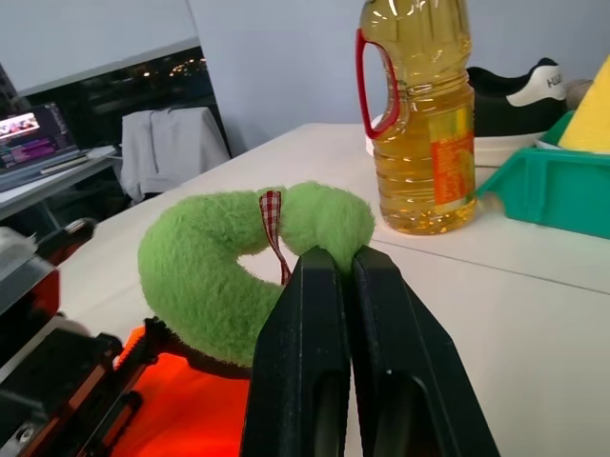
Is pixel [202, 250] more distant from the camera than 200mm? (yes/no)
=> no
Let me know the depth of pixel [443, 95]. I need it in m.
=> around 0.319m
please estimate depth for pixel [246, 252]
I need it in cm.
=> around 11.0cm
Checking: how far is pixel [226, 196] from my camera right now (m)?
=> around 0.111m
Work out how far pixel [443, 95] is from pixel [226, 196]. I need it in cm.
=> around 27.3cm
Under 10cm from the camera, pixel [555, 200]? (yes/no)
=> no
